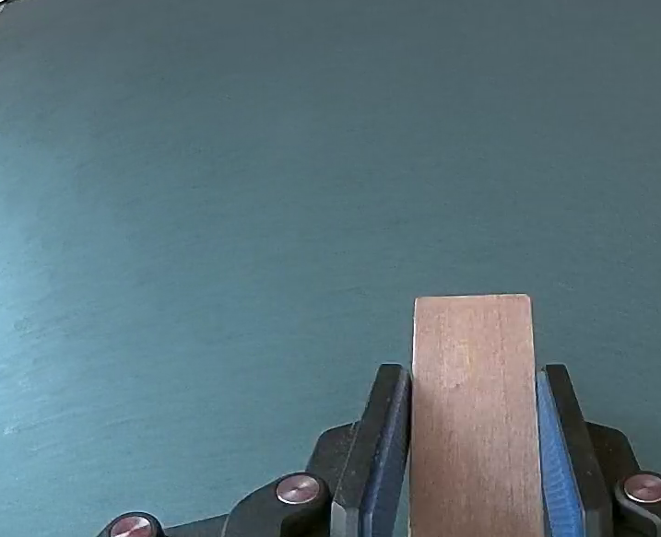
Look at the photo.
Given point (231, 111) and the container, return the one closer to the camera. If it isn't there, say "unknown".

unknown

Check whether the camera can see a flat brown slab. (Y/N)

Y

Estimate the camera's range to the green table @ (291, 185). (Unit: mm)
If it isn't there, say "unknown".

Close to 213 millimeters.

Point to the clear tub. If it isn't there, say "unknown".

unknown

